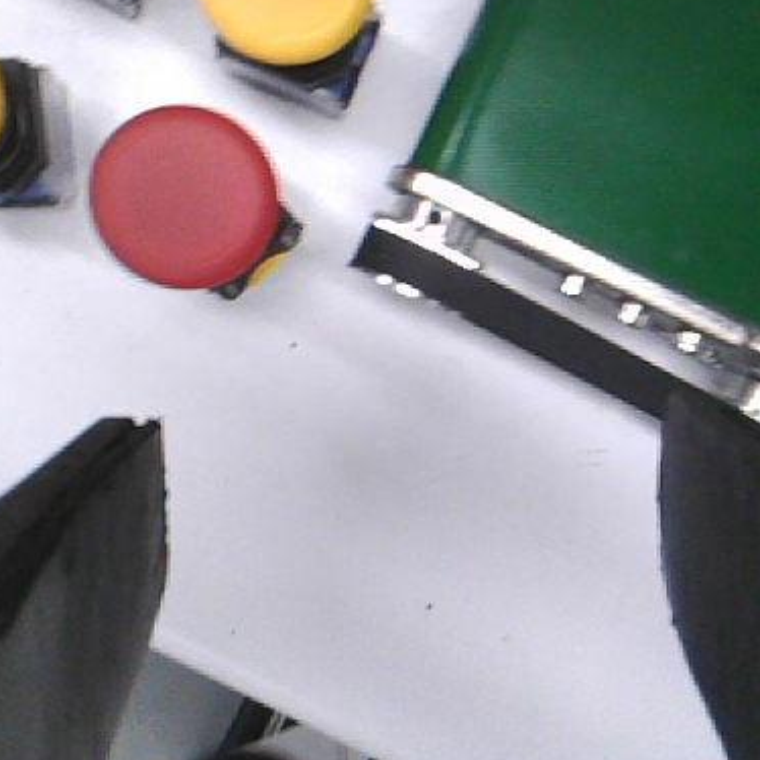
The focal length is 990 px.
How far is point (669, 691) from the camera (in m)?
0.280
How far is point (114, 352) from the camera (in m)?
0.272
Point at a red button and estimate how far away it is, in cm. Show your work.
Location: (185, 185)
Edge pixels: (92, 197), (277, 197)
Size in the image = 277 - 92 = 185 px
Actual size ≈ 3.7 cm
Distance from the camera = focal length * actual size / size in the image = 990 * 3.7 / 185 = 19.8 cm
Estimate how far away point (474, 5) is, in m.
0.279
